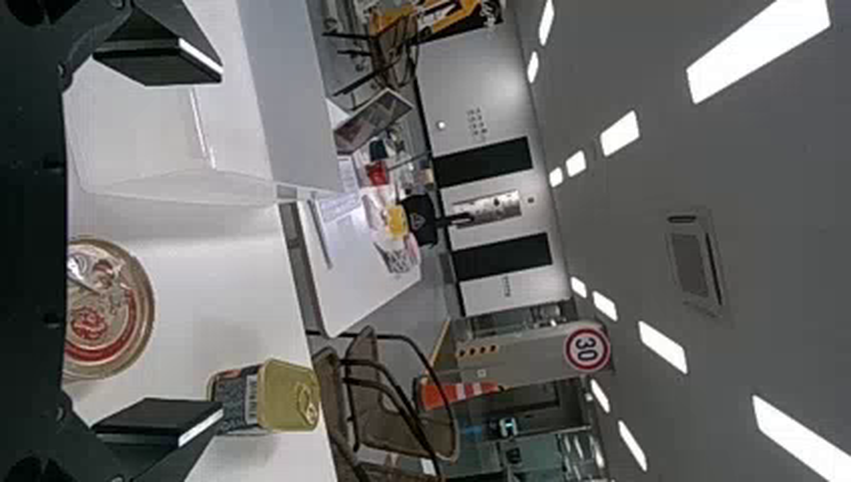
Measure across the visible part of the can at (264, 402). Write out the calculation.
True size ≈ 5.1 cm
Edge pixels: (262, 365), (267, 433)
Size in pixels = √((267 − 262)² + (433 − 365)²) = 68 px
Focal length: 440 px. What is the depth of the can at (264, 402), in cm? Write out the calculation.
Distance from the camera = focal length × true size ÷ size in pixels = 440 × 5.1 ÷ 68 = 33.0 cm
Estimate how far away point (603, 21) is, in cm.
433.9
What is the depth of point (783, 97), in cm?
229.7
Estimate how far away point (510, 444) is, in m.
6.987
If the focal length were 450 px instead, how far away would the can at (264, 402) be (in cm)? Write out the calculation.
Distance from the camera = focal length × true size ÷ size in pixels = 450 × 5.1 ÷ 68 = 33.8 cm
